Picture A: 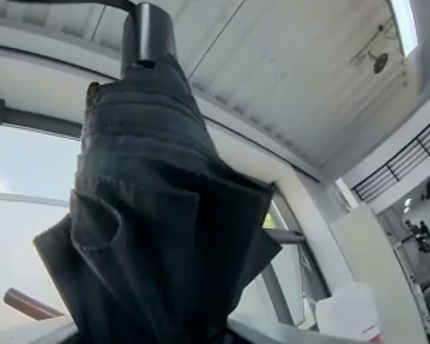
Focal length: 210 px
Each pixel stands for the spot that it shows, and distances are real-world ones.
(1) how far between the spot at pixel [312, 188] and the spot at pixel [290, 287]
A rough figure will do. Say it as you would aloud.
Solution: One hundred twenty-six centimetres.
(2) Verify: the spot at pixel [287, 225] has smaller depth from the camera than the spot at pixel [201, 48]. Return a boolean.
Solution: False
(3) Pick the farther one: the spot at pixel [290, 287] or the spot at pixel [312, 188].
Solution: The spot at pixel [312, 188].
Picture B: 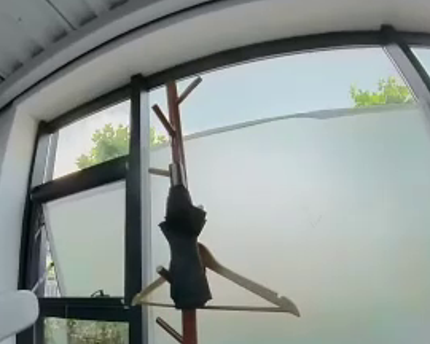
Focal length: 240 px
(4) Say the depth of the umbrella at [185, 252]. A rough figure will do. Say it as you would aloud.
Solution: Forty-two centimetres.
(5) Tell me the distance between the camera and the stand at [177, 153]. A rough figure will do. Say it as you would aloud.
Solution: Sixty centimetres.
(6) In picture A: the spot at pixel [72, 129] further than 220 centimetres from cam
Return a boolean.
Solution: False
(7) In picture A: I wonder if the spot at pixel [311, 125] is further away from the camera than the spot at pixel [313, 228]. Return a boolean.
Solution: True
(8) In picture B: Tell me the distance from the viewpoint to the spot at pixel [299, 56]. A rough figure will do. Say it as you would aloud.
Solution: One hundred fifty-four centimetres.
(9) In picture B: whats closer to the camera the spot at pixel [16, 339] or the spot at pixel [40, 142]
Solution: The spot at pixel [16, 339].
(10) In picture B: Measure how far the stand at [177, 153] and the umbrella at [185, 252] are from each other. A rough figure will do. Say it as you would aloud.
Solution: Twenty-six centimetres.
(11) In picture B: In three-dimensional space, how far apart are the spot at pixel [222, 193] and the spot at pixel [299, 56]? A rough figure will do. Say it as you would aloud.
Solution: One hundred one centimetres.
